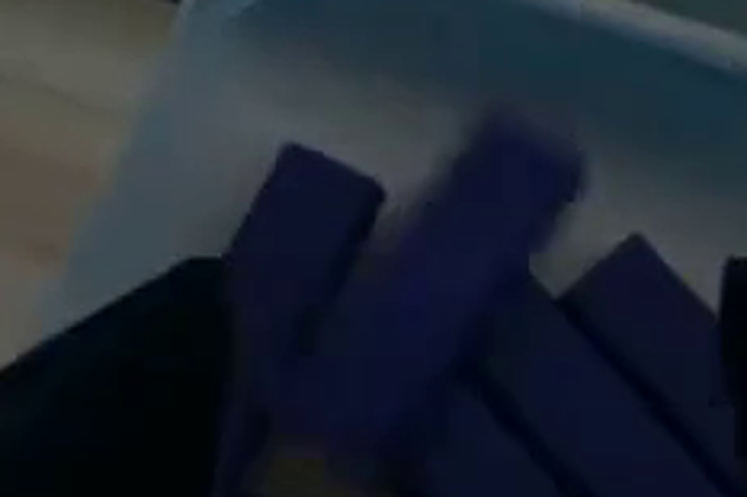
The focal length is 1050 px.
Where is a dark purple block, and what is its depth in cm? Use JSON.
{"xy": [399, 331], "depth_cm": 18.4}
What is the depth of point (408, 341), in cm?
18.4
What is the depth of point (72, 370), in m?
0.08
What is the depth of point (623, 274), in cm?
21.2
